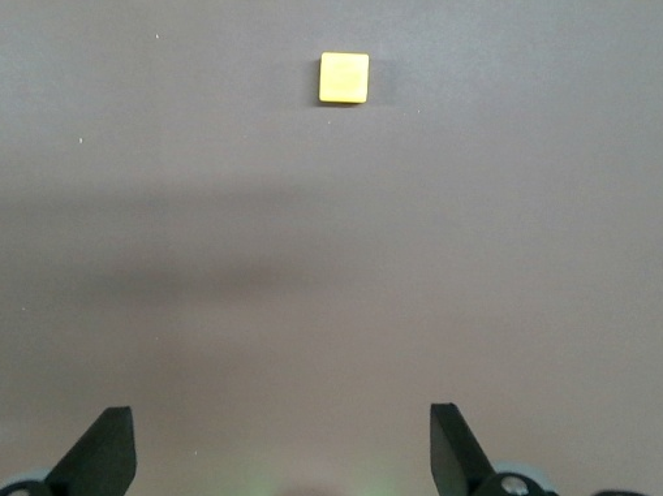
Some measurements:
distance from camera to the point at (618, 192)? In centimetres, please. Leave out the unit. 60.9
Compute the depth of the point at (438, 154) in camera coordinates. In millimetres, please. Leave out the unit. 597
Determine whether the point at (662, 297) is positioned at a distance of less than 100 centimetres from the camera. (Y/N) Y
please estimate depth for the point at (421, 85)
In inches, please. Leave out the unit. 22.7
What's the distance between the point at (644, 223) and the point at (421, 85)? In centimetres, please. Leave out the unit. 32.1
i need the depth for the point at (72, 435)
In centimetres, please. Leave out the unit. 69.8
